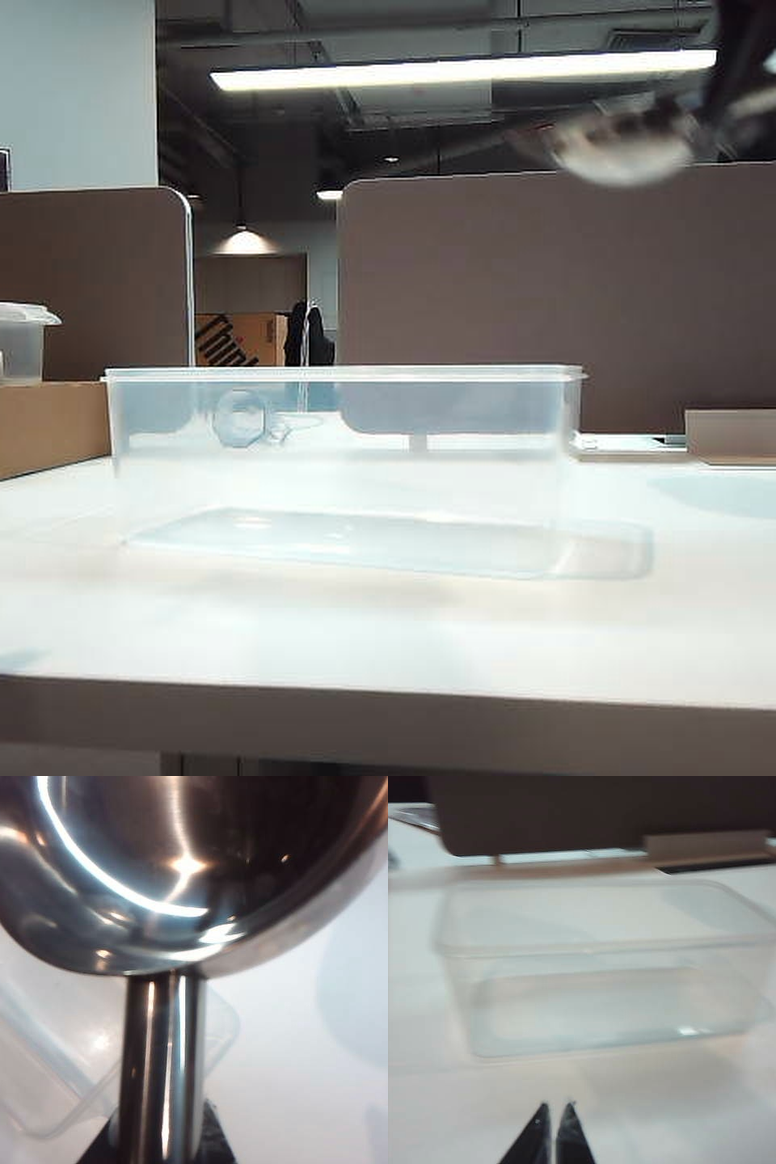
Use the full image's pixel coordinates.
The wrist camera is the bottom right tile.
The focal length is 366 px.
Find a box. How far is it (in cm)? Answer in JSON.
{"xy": [603, 966], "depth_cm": 43.6}
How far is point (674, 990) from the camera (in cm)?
40.5
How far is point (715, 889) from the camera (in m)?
0.39
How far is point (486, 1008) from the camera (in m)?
0.36
